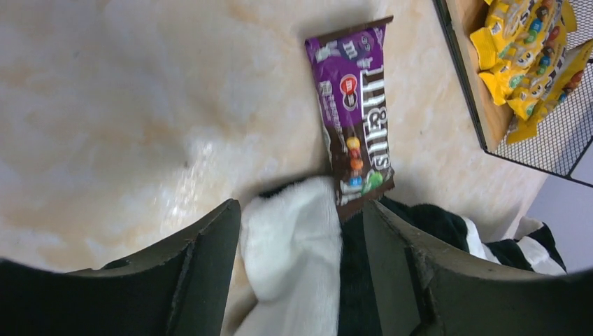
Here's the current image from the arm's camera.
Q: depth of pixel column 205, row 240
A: 3.8 inches
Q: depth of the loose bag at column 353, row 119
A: 7.5 inches
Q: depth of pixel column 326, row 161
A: 9.0 inches
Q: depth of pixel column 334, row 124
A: 7.6 inches
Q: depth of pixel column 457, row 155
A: 14.4 inches
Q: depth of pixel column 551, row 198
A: 30.2 inches
